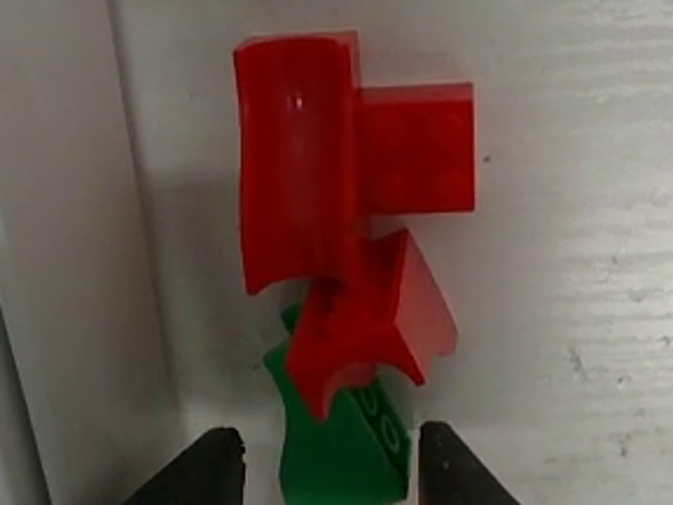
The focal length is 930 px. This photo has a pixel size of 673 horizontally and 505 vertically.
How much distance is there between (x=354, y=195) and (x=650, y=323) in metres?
0.053

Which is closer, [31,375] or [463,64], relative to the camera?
[31,375]

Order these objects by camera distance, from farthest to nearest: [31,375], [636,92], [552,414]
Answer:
[552,414] → [636,92] → [31,375]

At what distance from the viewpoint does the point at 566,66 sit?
128 millimetres

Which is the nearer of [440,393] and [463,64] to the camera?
[463,64]

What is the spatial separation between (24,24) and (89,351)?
0.042 meters

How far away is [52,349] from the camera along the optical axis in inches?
4.39

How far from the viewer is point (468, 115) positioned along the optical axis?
125mm

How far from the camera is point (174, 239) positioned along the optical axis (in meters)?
0.145

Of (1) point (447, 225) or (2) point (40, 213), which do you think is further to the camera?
(1) point (447, 225)

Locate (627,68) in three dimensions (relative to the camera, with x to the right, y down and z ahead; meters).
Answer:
(0.040, -0.025, 0.127)

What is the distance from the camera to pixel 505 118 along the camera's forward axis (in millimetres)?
132

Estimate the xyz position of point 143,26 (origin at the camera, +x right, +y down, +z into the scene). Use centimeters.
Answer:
(-2.7, -3.1, 13.3)

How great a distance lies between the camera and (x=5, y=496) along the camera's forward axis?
109mm

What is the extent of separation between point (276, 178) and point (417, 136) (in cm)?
2.0

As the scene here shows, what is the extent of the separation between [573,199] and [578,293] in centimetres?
1.5

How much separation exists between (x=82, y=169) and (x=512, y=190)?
6.0cm

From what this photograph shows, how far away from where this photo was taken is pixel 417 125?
125mm

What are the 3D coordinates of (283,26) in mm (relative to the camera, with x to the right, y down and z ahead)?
(-7, -31, 131)

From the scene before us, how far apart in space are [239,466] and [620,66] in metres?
0.078

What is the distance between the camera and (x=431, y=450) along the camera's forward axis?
125 millimetres

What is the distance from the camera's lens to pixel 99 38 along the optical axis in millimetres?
128

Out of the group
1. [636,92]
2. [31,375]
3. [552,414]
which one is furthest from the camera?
[552,414]
